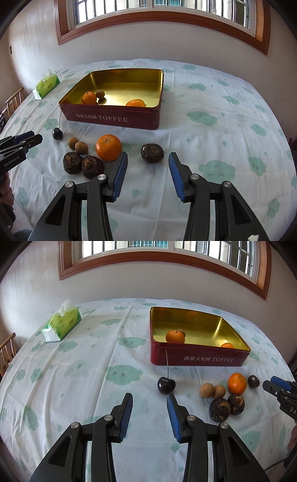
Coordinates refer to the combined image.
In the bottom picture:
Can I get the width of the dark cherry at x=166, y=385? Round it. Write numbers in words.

three centimetres

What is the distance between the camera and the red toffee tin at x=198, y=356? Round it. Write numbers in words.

twenty centimetres

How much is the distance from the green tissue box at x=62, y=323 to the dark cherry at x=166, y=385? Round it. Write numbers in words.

thirty-five centimetres

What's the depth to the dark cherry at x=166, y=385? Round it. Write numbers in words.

sixteen centimetres

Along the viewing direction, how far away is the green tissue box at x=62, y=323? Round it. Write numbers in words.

twenty-six centimetres

